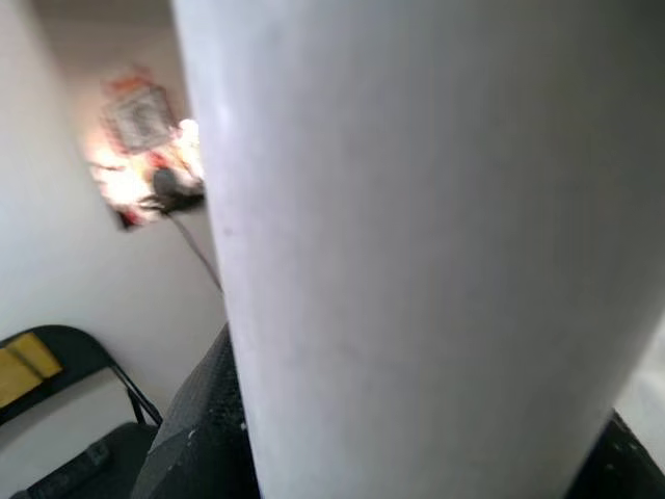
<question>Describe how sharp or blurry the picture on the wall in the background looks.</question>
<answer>The picture on the wall is blurry, with its details smeared and parts of it very bright.</answer>
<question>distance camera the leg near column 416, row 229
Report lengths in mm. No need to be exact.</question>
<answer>51 millimeters</answer>
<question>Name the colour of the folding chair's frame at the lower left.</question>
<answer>The folding chair's frame is black.</answer>
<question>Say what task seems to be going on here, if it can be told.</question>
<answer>The task can't be told from this photo, because a large, pale surface close to the camera blocks most of the view.</answer>
